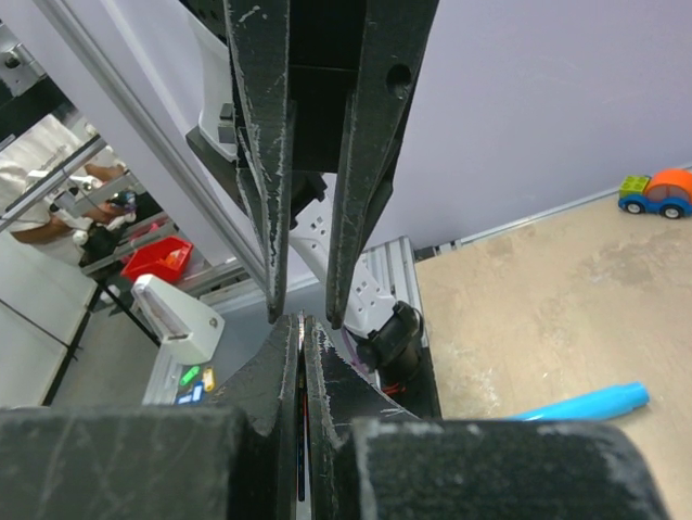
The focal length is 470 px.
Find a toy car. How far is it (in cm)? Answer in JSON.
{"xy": [667, 193], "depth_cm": 67.2}
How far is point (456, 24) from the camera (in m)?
0.666
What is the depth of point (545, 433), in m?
0.033
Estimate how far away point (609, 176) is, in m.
0.810
